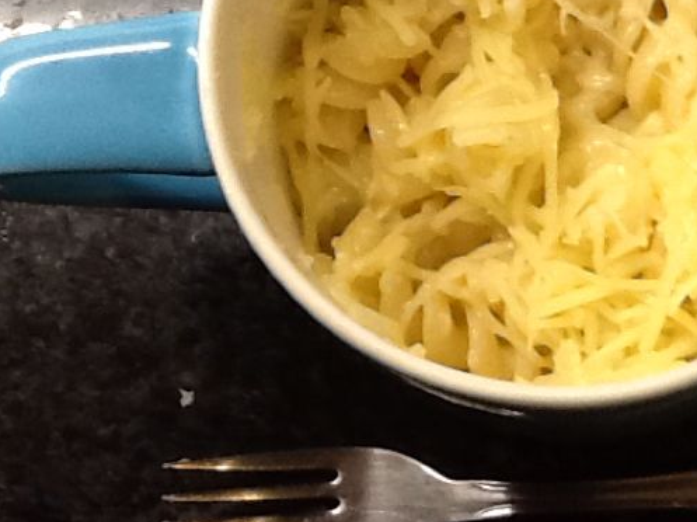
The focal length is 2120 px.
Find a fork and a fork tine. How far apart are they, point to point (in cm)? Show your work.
Fork: at (429, 500), depth: about 43.1 cm
Fork tine: at (267, 462), depth: about 43.5 cm
Gap in the image plane: about 3.4 cm
Depth gap = 43.5 - 43.1 = 0.4 cm
Total distance = sqrt(gap in the image plane^2 + depth gap^2) = sqrt(3.4^2 + 0.4^2) = 3.4 cm
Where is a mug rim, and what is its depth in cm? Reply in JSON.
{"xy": [613, 389], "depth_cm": 35.1}
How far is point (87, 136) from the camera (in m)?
0.37
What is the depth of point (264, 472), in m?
0.44
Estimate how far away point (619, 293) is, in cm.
38.8
